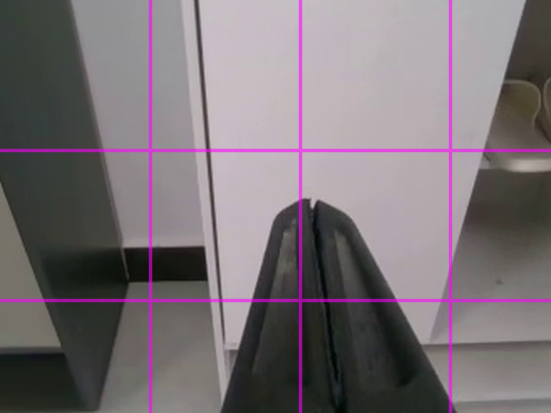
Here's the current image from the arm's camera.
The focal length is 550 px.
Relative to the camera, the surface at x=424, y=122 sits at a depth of 19 inches.
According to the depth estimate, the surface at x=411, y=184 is 21 inches from the camera.
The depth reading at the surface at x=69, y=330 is 25 inches.
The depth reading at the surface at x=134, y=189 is 34 inches.
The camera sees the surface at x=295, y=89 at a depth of 18 inches.
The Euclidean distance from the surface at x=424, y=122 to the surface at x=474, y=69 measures 2 inches.
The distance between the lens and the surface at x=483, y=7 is 17 inches.
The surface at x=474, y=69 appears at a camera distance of 18 inches.
